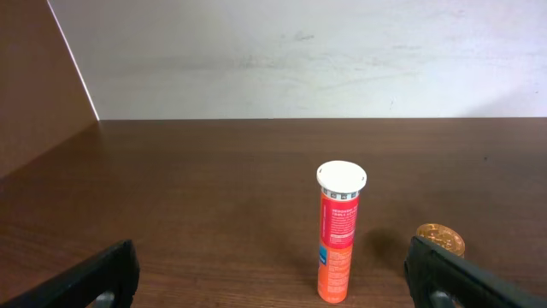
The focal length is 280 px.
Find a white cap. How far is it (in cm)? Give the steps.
Location: (340, 174)
Opposite edges: (317, 177), (366, 177)
Span in pixels = 366 - 317 = 49 px
Actual span ≈ 3.2 cm
Depth = focal length × actual span / span in pixels = 280 × 3.2 / 49 = 18.3 cm
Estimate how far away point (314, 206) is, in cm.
37.2
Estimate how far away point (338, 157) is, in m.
0.47
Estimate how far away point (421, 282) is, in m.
0.09
